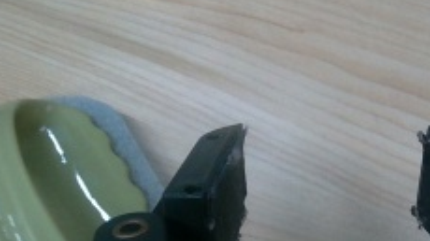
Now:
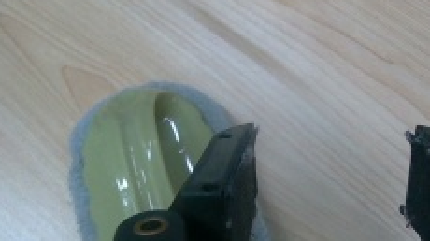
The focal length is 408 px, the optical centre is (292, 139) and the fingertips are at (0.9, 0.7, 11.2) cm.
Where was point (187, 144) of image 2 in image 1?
[74, 151]
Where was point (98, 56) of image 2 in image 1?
out of view
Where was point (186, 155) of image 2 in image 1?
[72, 163]
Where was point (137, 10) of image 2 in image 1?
[19, 42]
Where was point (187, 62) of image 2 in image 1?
[81, 80]
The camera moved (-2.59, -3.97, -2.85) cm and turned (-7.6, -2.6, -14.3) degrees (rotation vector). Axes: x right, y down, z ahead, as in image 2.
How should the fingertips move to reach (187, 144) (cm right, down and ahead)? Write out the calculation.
Same point in image 1: (74, 151)
Lens distortion: small
Corrected for the turn = (74, 151) rotated by (7.6, 2.6, 14.3) degrees = (105, 46)
Shift in y = 46 - 144 = -98 px
Pixels from centre = 46 - 139 = -93 px
Depth = (focal length · move down - pixels from centre · move ahead) / shift = (408 · (-3.97) - (-93) · (-2.85)) / (-98) = (-1619.76 - 265.05) / (-98) = -1884.81 / (-98) = 19.2 cm
Right of the camera = (x - centre x) · depth / focal length = (187 - 292) · 19.2 / 408 = -4.9 cm
Down from the camera = (y - centre y) · depth / focal length = (144 - 139) · 19.2 / 408 = 0.2 cm
From the fingertips = (right, down, depth) - fingertips = (-4.9, 0.2, 19.2) - (0.9, 0.7, 11.2) = (-5.8, -0.5, 8.0) cm
Between the fingers? no
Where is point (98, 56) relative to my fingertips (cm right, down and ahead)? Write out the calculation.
Same point in image 1: out of view, so can't triangulate
Depth ≈ 23.9 cm
Right of the camera = (x - centre x) · depth / focal length = (98 - 292) · 23.9 / 408 = -11.4 cm
Down from the camera = (y - centre y) · depth / focal length = (56 - 139) · 23.9 / 408 = -4.9 cm
From the fingertips = (right, down, depth) - fingertips = (-11.4, -4.9, 23.9) - (0.9, 0.7, 11.2) = (-12.3, -5.6, 12.7) cm
Between the fingers? no
